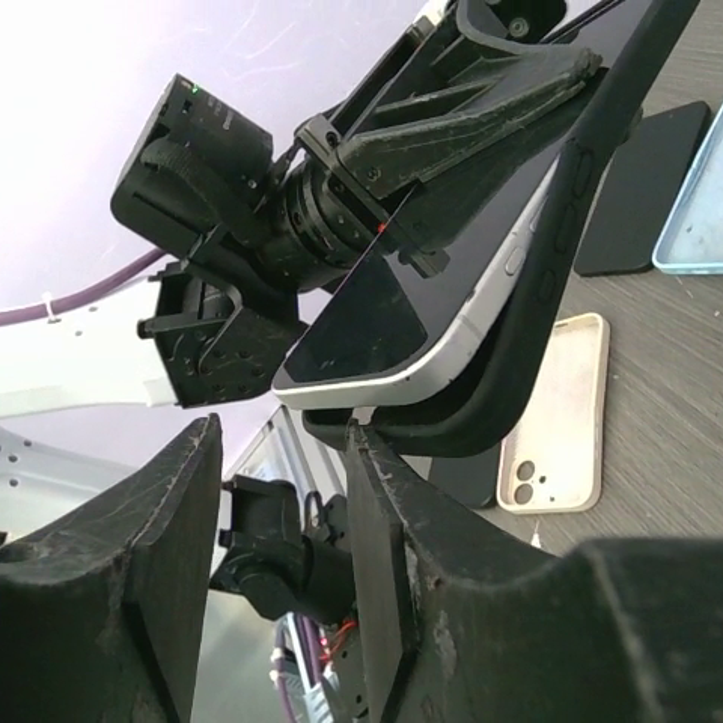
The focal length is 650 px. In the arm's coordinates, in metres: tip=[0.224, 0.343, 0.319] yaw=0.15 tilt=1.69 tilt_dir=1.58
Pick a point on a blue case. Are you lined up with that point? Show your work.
Blue case: pixel (719, 240)
Where the gripper would land if lowered straight down: right of the image
Offset right in the image ~ 0.103 m (measured in the arm's xy plane; from this camera angle, the point appears left of the landing spot)
Offset up in the image ~ 0.281 m
Image right, in the arm's axes = (cos(yaw), sin(yaw)) = (cos(0.15), sin(0.15)) = (0.989, 0.149)
Image up, in the arm's axes = (-sin(yaw), cos(yaw)) = (-0.149, 0.989)
Move = offset right * image right + offset up * image up = 0.103 * (0.989, 0.149) + 0.281 * (-0.149, 0.989) = (0.060, 0.293) m
Target = tip + move = (0.224, 0.343) + (0.060, 0.293) = (0.284, 0.636) m
Distance to move = sqrt(0.060**2 + 0.293**2) = 0.299 m
Lined up (within 0.02 m)? 0.299 >= 0.02, so no
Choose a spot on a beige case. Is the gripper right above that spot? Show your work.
Beige case: pixel (550, 460)
Where the gripper would land if lowered straight down: right of the image
Offset right in the image ~ -0.065 m
Offset up in the image ~ 0.205 m
Image right, in the arm's axes = (cos(yaw), sin(yaw)) = (cos(0.15), sin(0.15)) = (0.989, 0.149)
Image up, in the arm's axes = (-sin(yaw), cos(yaw)) = (-0.149, 0.989)
Move = offset right * image right + offset up * image up = -0.065 * (0.989, 0.149) + 0.205 * (-0.149, 0.989) = (-0.095, 0.193) m
Target = tip + move = (0.224, 0.343) + (-0.095, 0.193) = (0.129, 0.536) m
Distance to move = sqrt((-0.095)**2 + 0.193**2) = 0.215 m
Lined up (within 0.02 m)? 0.215 >= 0.02, so no
